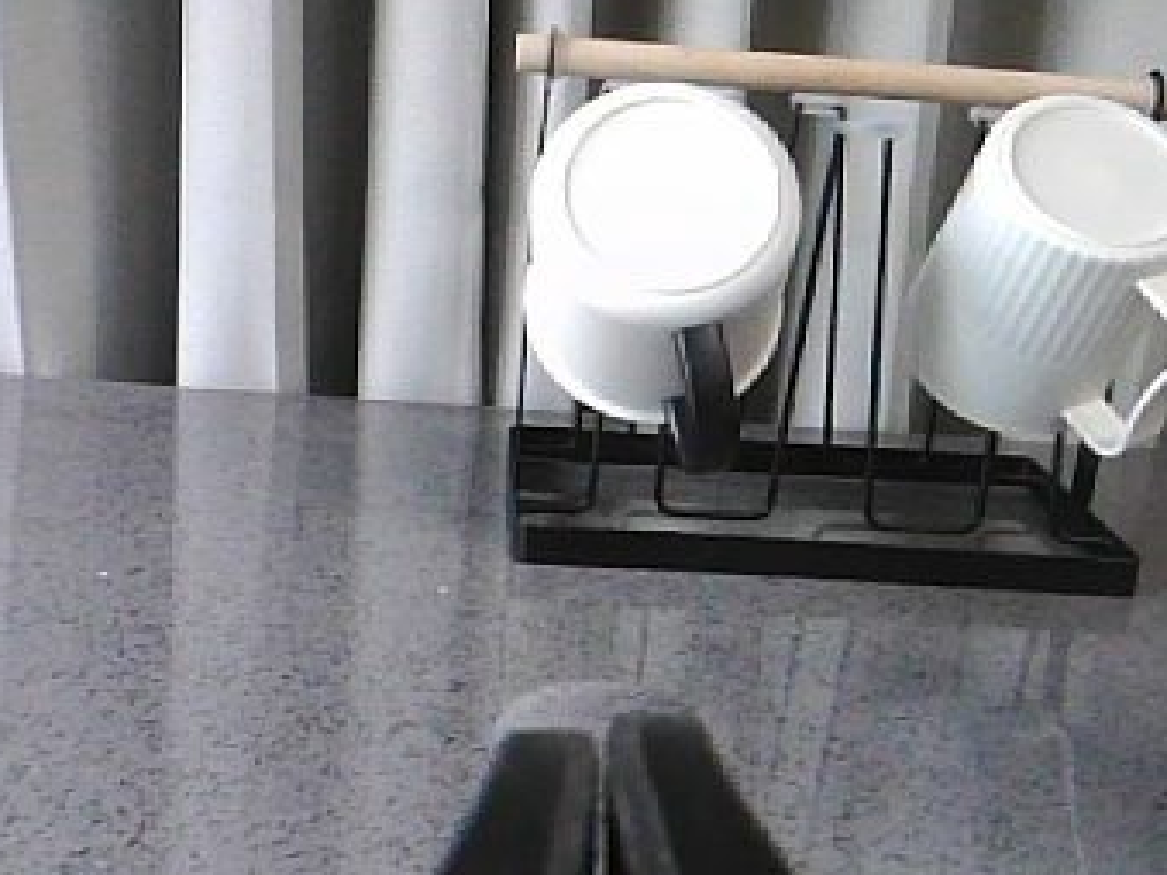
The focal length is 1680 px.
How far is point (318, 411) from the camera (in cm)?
74.3
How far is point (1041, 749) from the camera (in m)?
0.48
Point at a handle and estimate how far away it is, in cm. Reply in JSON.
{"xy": [703, 411], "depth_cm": 52.2}
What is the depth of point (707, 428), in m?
0.52
